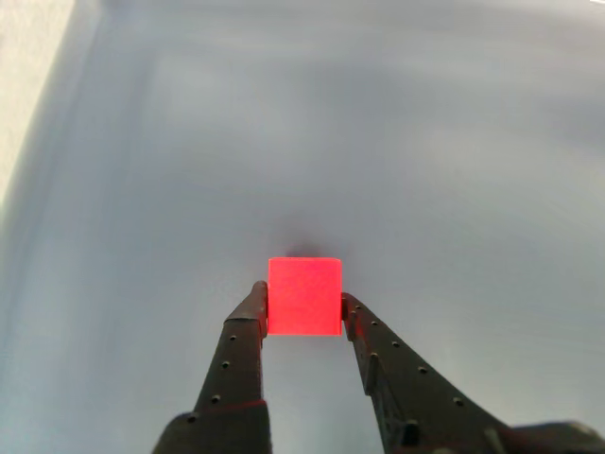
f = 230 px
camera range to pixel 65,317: 14.7 cm.
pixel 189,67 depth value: 16.7 cm.
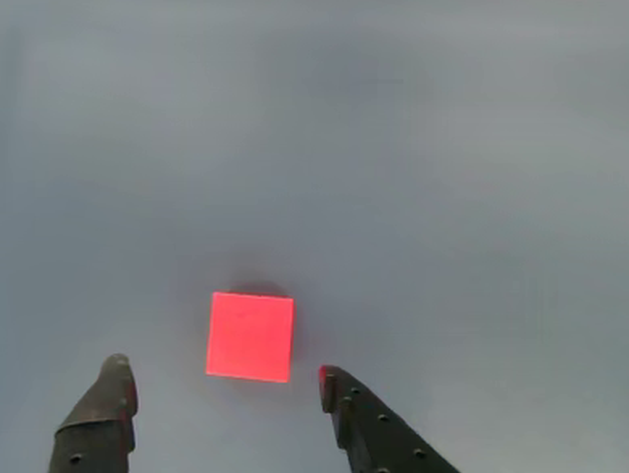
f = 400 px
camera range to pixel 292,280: 17.9 cm.
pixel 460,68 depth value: 20.0 cm.
